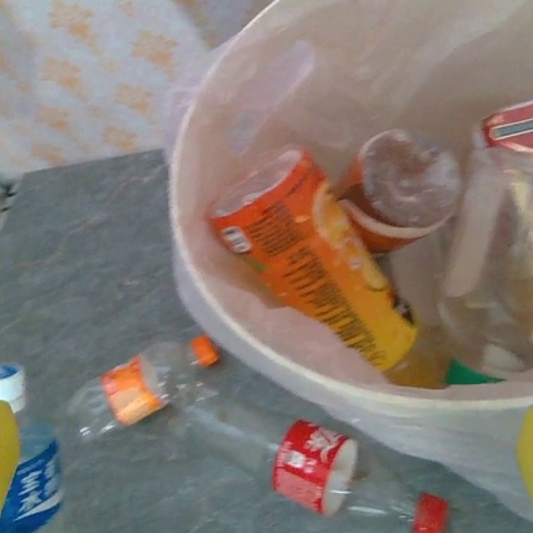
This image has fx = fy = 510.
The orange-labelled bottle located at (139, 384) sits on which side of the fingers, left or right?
Left.
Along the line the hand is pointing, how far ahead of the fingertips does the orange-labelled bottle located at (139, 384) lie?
Roughly 0.310 metres.
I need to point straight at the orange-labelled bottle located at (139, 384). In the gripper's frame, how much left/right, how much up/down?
Left: 0.125 metres / down: 0.274 metres.
